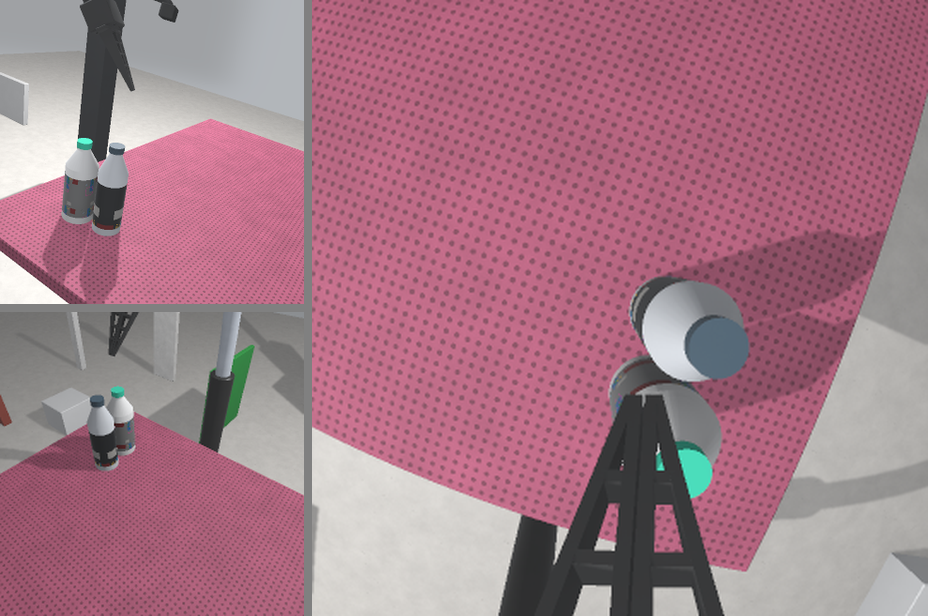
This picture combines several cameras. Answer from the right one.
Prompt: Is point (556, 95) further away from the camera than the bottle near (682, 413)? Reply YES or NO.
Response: YES.

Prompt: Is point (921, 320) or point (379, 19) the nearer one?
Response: point (379, 19)

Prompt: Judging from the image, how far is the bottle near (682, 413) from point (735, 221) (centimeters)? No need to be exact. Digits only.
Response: 20

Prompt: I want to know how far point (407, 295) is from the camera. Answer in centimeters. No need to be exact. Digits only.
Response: 41

